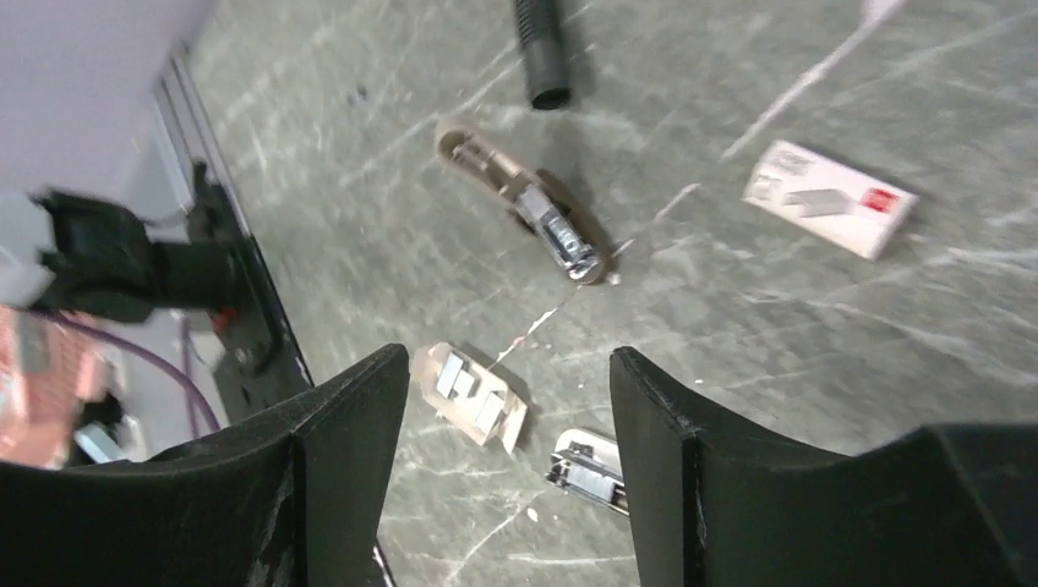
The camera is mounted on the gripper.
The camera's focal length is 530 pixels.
**Planning a pinch grasp: is the small labelled box at pixel <837, 202> narrower than the 1.4 centimetres finger gap?
A) No
B) Yes**
A

**Estimate the actual length of the small labelled box at pixel <837, 202>.
A) 5.7 centimetres
B) 3.0 centimetres**
A

**I want to know how far the small labelled box at pixel <837, 202> is from the camera.
A) 4.9 centimetres
B) 2.4 centimetres
C) 10.0 centimetres
D) 20.4 centimetres**
D

